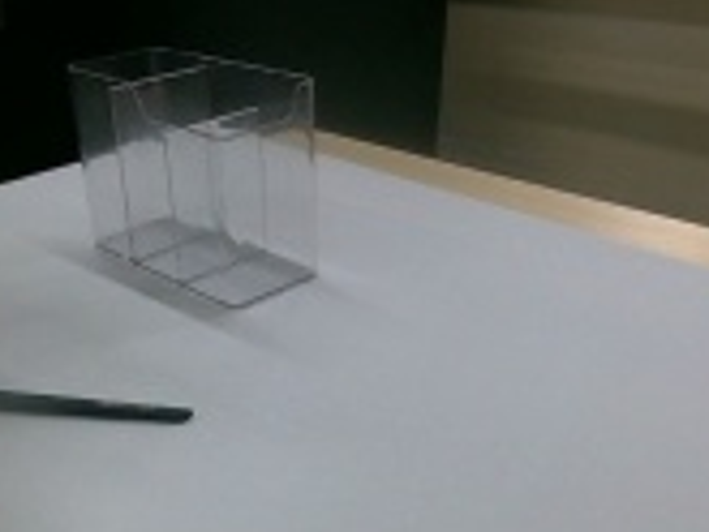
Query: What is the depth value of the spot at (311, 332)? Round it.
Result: 42 cm
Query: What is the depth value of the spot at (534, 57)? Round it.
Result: 164 cm
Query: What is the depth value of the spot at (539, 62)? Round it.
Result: 163 cm
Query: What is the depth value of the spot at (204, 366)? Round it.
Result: 40 cm
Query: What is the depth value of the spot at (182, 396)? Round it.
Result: 38 cm
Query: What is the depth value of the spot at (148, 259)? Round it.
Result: 48 cm
